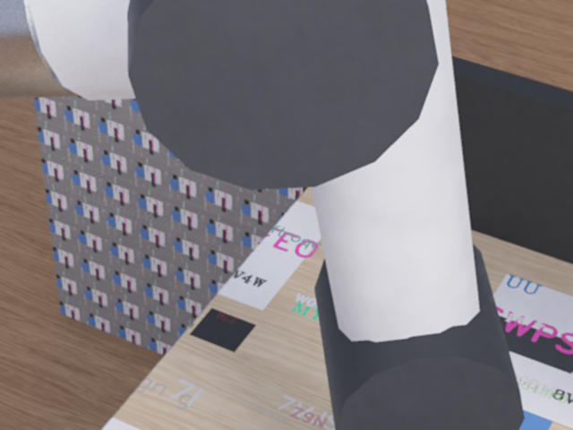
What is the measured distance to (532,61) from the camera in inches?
104.68

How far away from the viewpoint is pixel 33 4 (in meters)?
0.48

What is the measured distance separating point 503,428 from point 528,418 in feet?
0.69

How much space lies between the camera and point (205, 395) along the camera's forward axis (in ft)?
3.14

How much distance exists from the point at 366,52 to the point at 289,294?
0.59 metres

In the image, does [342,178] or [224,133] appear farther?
[342,178]

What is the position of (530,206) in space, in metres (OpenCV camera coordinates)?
(0.169, -0.006, 1.043)

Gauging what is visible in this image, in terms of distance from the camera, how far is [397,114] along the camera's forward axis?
1.518 feet

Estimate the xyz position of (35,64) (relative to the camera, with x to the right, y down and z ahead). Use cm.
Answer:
(-8.4, -5.0, 49.9)

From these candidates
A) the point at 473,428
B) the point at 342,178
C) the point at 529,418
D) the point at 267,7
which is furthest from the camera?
the point at 529,418

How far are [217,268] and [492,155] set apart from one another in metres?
0.93

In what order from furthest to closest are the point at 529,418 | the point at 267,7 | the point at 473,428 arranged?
the point at 529,418 → the point at 473,428 → the point at 267,7

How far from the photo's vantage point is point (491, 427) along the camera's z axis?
2.414 feet

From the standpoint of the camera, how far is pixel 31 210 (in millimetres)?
2335

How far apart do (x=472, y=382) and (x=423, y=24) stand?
308 mm

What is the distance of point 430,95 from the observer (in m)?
0.63

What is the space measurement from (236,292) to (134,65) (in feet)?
1.95

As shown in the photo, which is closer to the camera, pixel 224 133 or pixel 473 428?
pixel 224 133

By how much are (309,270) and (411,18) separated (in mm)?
615

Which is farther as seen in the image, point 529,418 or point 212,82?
point 529,418

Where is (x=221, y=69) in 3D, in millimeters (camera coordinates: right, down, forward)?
(-19, -43, 446)

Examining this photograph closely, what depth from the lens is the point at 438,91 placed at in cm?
63.4

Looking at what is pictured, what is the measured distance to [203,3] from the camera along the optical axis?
431 mm
